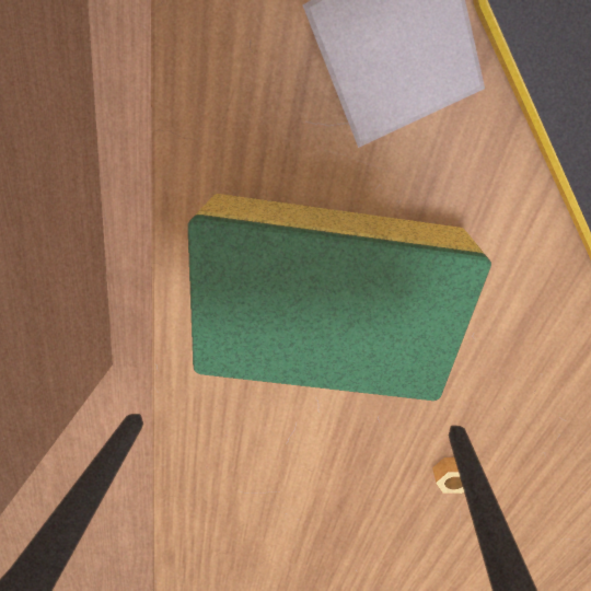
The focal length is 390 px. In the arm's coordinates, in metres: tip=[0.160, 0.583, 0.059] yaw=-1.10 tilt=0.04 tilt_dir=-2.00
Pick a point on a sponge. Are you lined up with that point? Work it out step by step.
Sponge: pixel (329, 297)
Spot straight below the gripper: (305, 318)
Error right in the image ≈ 0.009 m
Error up in the image ≈ 0.010 m
Image right, in the arm's axes = (cos(yaw), sin(yaw)) = (cos(-1.10), sin(-1.10)) = (0.454, -0.891)
Image up, in the arm's axes = (-sin(yaw), cos(yaw)) = (0.891, 0.454)
Move = error right · image right + error up · image up = 0.009 · (0.454, -0.891) + 0.010 · (0.891, 0.454) = (0.013, -0.003) m
Goal = tip + move = (0.160, 0.583) + (0.013, -0.003) = (0.173, 0.580) m
Length of the move = √(0.013² + (-0.003)²) = 0.013 m
Lined up (within 0.02 m)? 0.013 < 0.02, so yes
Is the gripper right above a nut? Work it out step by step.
Nut: pixel (445, 472)
Spot straight below the gripper: (305, 318)
Error right in the image ≈ 0.077 m
Error up in the image ≈ -0.119 m
Image right, in the arm's axes = (cos(yaw), sin(yaw)) = (cos(-1.10), sin(-1.10)) = (0.454, -0.891)
Image up, in the arm's axes = (-sin(yaw), cos(yaw)) = (0.891, 0.454)
Move = error right · image right + error up · image up = 0.077 · (0.454, -0.891) + (-0.119) · (0.891, 0.454) = (-0.071, -0.123) m
Goal = tip + move = (0.160, 0.583) + (-0.071, -0.123) = (0.089, 0.460) m
Length of the move = √((-0.071)² + (-0.123)²) = 0.142 m
Lined up (within 0.02 m)? 0.142 ≥ 0.02, so no
